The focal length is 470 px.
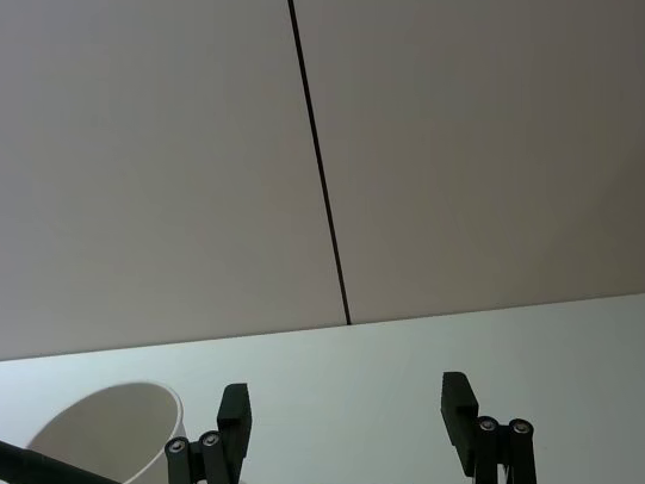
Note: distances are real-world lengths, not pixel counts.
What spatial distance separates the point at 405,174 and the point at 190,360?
0.292 meters

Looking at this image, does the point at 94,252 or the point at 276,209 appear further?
the point at 94,252

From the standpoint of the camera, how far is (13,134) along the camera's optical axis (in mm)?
433

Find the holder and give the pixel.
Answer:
(100, 470)

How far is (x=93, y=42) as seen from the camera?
39.1cm

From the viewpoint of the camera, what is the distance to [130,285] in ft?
1.637

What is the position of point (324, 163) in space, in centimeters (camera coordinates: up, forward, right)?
(6.9, 42.1, 0.2)

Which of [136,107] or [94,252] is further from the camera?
[94,252]

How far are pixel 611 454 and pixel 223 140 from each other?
38.9 cm

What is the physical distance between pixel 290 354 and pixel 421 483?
0.189m

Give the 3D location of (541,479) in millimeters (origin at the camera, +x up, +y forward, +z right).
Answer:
(-163, 311, 151)

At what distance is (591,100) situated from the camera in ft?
1.223

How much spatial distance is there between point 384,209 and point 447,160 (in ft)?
0.234

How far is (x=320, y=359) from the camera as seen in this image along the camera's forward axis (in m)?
0.459

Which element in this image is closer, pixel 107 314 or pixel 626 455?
pixel 626 455

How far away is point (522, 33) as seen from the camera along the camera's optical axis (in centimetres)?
35.7

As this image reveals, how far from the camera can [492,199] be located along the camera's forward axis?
42.1 centimetres

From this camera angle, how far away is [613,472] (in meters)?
0.307
